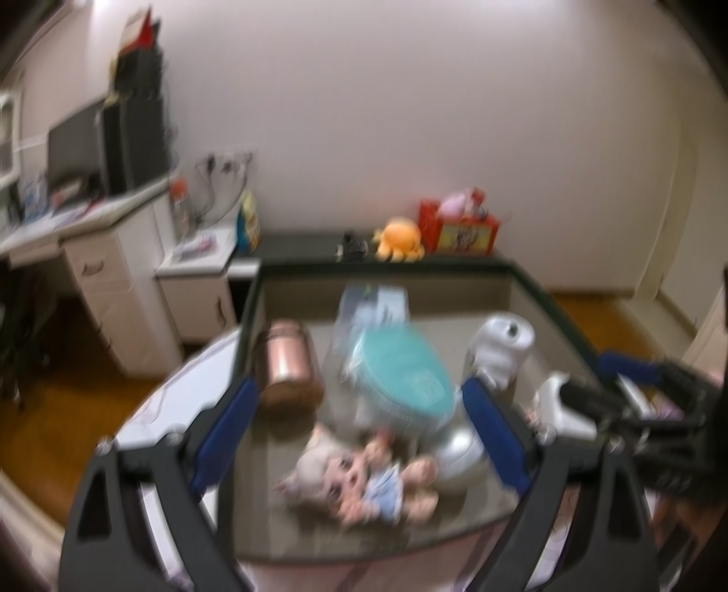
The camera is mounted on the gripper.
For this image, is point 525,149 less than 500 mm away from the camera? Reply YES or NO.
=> NO
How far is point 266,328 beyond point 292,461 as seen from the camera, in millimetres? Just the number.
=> 40
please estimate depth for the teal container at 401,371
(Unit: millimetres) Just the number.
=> 143
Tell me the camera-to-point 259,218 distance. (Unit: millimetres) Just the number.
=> 1164
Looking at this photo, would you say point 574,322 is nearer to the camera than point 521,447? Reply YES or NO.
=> NO
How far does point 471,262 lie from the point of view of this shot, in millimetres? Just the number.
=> 279
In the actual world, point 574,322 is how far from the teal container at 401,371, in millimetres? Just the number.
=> 1979
